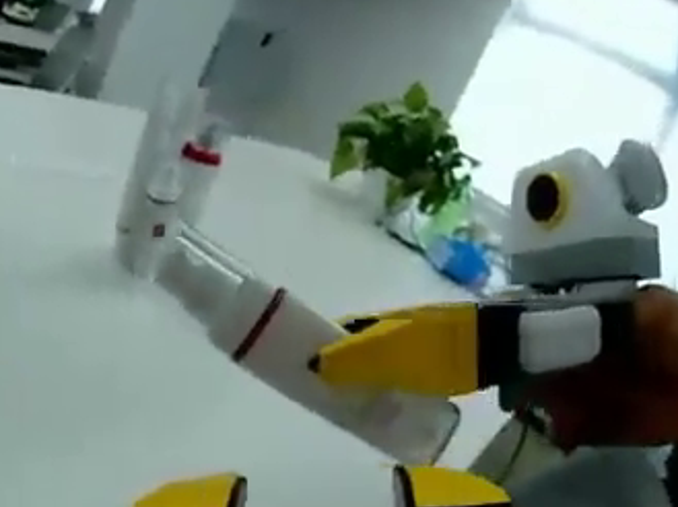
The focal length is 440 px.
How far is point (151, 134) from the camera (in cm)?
36.5
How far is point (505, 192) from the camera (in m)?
2.313
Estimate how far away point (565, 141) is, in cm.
209.2
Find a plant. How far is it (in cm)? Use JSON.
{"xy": [402, 137], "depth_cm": 108.9}
